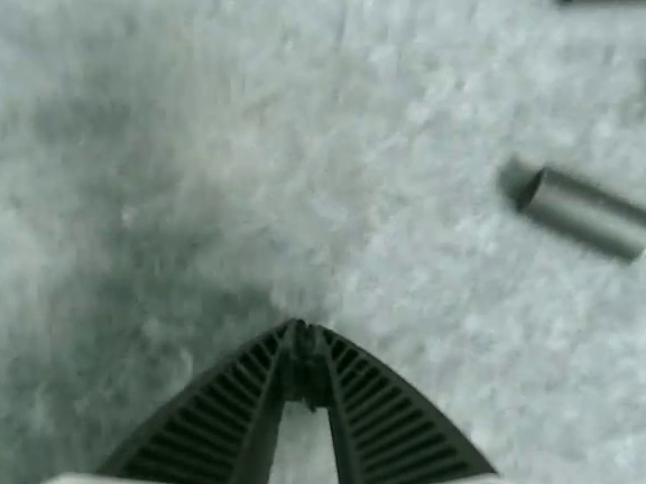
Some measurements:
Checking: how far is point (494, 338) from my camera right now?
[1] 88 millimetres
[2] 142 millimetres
[2]
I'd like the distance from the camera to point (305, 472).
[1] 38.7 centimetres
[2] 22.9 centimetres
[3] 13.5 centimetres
[3]
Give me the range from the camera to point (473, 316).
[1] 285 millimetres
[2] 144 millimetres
[2]
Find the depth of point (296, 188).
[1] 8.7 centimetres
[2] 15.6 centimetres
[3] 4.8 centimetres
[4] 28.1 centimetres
[2]
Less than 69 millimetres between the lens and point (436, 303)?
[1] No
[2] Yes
[1]
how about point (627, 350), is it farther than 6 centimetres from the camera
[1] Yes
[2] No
[1]
